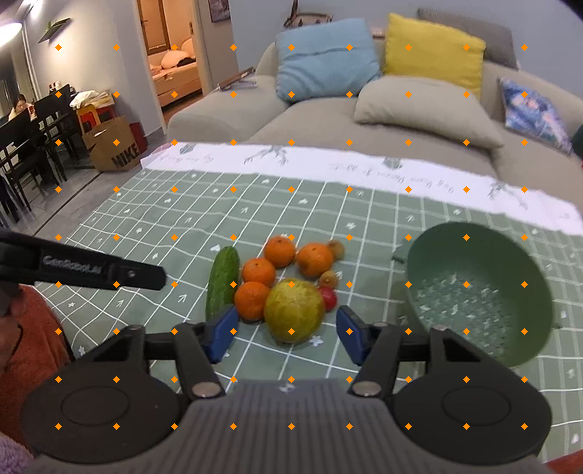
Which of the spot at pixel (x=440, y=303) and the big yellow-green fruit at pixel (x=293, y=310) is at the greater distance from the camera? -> the spot at pixel (x=440, y=303)
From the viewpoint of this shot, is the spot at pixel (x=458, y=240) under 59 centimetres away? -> yes
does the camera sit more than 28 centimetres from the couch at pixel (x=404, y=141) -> yes
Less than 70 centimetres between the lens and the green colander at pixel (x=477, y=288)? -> yes
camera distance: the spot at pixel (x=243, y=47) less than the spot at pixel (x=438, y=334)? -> no
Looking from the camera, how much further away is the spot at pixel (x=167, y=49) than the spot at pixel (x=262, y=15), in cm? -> 264.0 centimetres
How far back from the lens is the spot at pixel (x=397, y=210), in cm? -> 44.8 centimetres
